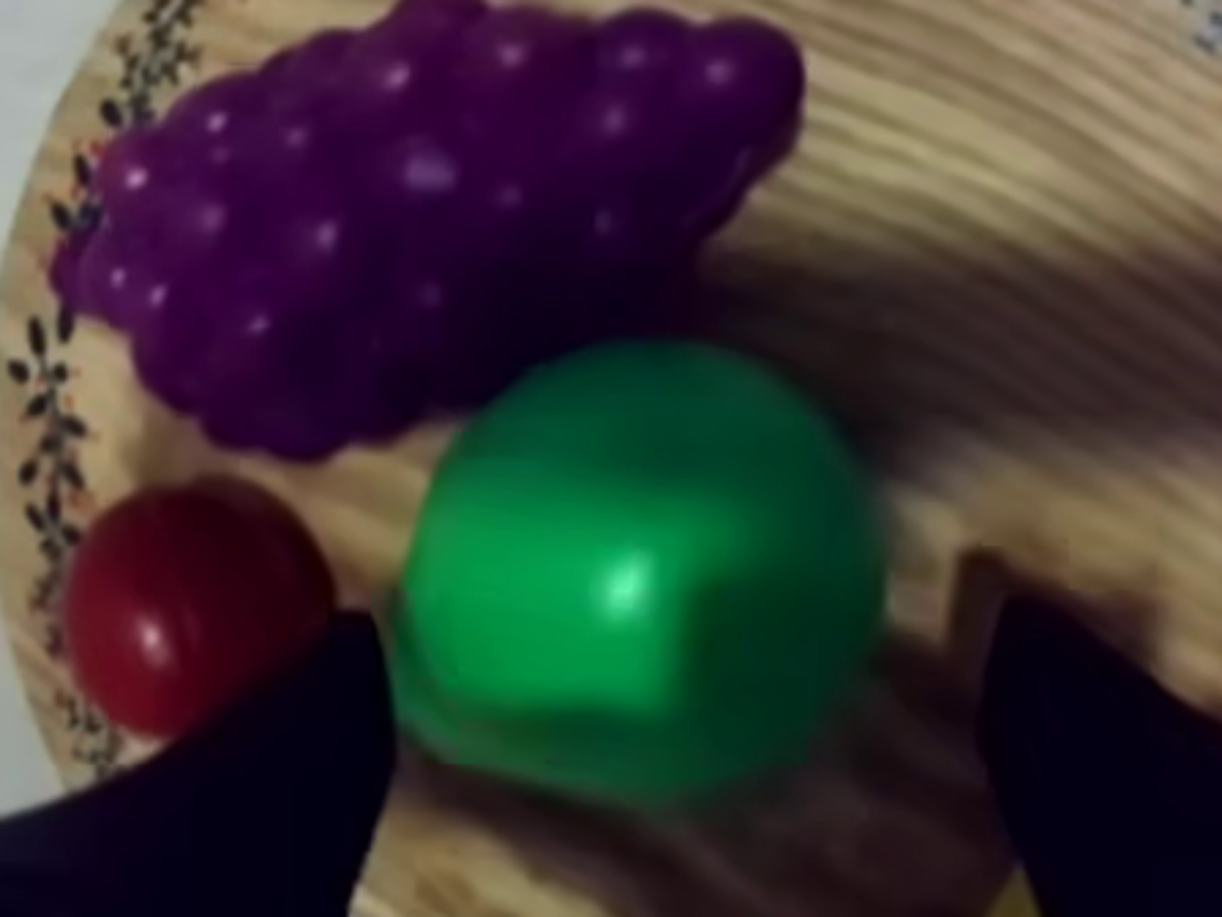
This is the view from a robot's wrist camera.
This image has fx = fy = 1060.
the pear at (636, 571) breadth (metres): 0.065
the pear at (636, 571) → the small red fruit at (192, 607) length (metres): 0.096
